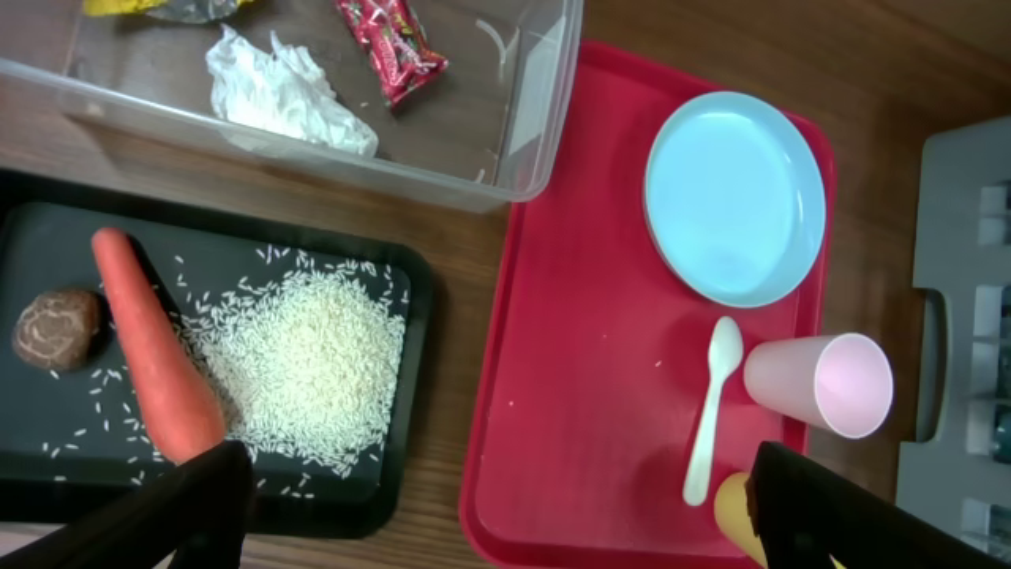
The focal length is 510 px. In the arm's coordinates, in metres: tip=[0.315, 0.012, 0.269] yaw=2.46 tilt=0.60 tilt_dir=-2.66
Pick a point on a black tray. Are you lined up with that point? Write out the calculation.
Black tray: at (46, 237)
Spot straight below the gripper: (401, 368)
Gap right in the picture ≈ -0.216 m
Gap up in the picture ≈ 0.080 m
Picture right, in the arm's axes = (cos(yaw), sin(yaw)) = (cos(2.46), sin(2.46)) = (-0.777, 0.630)
Picture up, in the arm's axes = (-sin(yaw), cos(yaw)) = (-0.630, -0.777)
Move = gap right × picture right + gap up × picture up = -0.216 × (-0.777, 0.630) + 0.080 × (-0.630, -0.777) = (0.117, -0.198) m
New position = tip + move = (0.315, 0.012) + (0.117, -0.198) = (0.432, -0.186) m
Length of the move = √(0.117² + (-0.198)²) = 0.230 m
Lined up (within 0.02 m)? 0.230 ≥ 0.02, so no
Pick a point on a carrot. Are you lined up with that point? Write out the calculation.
Carrot: at (150, 356)
Spot straight below the gripper: (401, 368)
Gap right in the picture ≈ -0.145 m
Gap up in the picture ≈ 0.009 m
Picture right, in the arm's axes = (cos(yaw), sin(yaw)) = (cos(2.46), sin(2.46)) = (-0.777, 0.630)
Picture up, in the arm's axes = (-sin(yaw), cos(yaw)) = (-0.630, -0.777)
Move = gap right × picture right + gap up × picture up = -0.145 × (-0.777, 0.630) + 0.009 × (-0.630, -0.777) = (0.107, -0.098) m
New position = tip + move = (0.315, 0.012) + (0.107, -0.098) = (0.422, -0.086) m
Length of the move = √(0.107² + (-0.098)²) = 0.145 m
Lined up (within 0.02 m)? 0.145 ≥ 0.02, so no
